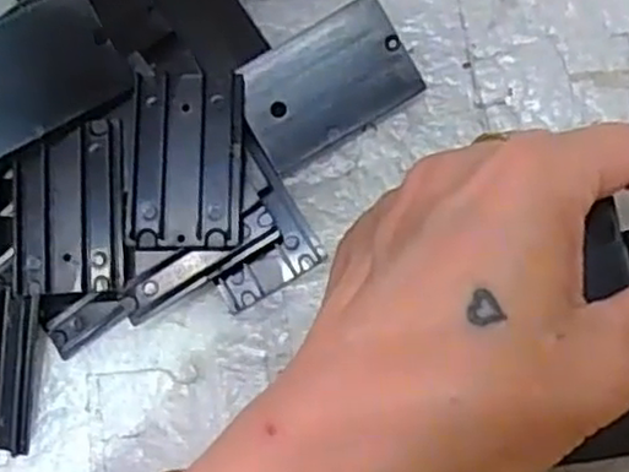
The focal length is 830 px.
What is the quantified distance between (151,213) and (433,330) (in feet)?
0.367

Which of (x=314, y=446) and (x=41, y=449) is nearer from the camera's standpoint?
(x=314, y=446)

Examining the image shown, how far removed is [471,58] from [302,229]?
78 mm

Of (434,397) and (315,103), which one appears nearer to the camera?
(434,397)

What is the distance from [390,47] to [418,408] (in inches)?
5.31

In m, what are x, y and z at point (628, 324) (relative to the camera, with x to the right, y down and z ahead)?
(0.072, 0.020, 0.196)

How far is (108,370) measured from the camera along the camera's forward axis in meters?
0.268

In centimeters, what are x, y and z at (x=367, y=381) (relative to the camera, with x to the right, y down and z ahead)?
(1.1, 3.1, 17.7)

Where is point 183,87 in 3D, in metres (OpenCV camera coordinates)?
(-0.042, -0.047, 0.261)

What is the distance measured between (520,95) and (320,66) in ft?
0.212

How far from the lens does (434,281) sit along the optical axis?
0.606ft

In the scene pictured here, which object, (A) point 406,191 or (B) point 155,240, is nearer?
(A) point 406,191

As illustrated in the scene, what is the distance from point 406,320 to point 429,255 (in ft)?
0.057

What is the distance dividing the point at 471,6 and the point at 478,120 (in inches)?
1.52

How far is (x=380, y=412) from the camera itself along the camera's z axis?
173 millimetres

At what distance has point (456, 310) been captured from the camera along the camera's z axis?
180 millimetres

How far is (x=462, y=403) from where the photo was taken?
172mm

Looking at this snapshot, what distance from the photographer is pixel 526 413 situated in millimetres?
178

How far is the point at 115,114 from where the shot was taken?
0.259 meters

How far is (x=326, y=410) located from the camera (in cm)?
17.8

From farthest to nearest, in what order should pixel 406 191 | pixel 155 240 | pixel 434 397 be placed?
pixel 155 240
pixel 406 191
pixel 434 397

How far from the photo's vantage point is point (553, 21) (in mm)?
272

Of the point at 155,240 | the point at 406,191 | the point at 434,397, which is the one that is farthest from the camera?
the point at 155,240
